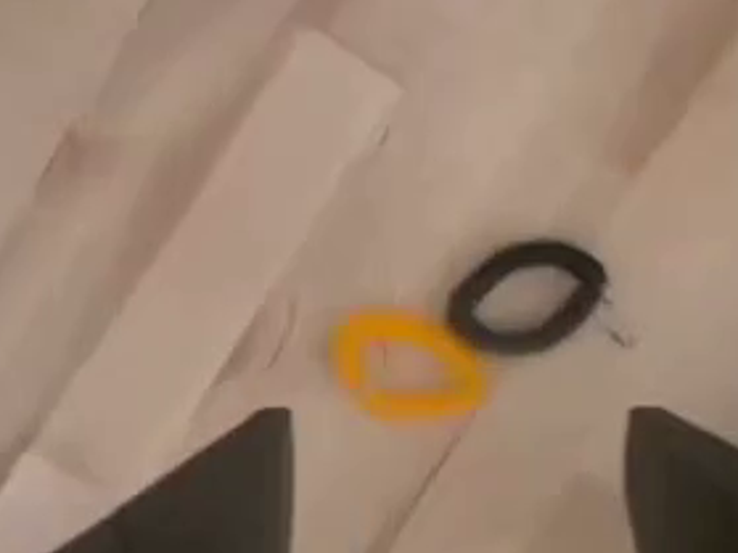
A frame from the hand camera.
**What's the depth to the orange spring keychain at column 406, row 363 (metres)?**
0.328

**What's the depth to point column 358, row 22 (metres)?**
0.315

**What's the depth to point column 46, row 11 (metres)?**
0.309

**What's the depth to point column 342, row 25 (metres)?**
0.315

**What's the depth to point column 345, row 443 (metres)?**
0.331

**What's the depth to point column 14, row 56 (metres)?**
0.310

